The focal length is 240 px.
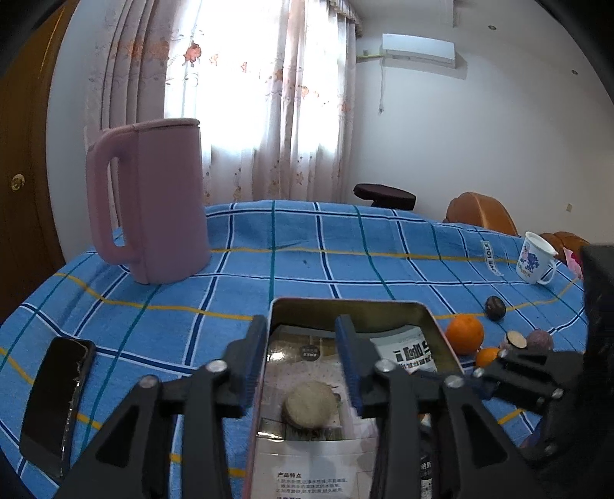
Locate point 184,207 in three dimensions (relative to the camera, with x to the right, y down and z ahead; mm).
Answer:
(-149, -71, 272)

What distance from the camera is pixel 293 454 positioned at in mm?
118

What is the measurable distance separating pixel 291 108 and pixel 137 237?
1.433 meters

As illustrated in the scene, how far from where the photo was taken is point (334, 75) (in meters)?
1.590

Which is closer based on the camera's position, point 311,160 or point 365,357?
point 365,357

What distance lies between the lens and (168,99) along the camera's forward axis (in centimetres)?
65.1

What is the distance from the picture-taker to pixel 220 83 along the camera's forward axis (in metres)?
0.814

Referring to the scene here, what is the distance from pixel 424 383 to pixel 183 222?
0.303 metres

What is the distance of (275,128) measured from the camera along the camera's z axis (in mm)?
1196

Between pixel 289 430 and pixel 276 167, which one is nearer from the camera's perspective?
pixel 289 430

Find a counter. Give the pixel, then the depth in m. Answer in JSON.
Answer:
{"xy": [307, 238], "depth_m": 0.390}

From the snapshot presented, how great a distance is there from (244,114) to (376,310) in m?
1.212

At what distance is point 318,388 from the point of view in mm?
142

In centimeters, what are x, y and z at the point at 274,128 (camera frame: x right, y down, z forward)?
(-14.7, -77.9, 119.6)

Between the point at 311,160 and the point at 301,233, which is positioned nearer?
the point at 301,233

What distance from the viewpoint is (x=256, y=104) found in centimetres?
106.2

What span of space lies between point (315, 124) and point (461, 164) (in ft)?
5.155

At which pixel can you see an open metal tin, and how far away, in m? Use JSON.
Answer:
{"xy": [434, 328], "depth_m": 0.182}

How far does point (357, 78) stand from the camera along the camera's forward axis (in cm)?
195.8

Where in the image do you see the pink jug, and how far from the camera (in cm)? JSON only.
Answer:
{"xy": [154, 204], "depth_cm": 23.8}

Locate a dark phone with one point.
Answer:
(58, 399)

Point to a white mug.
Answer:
(535, 259)
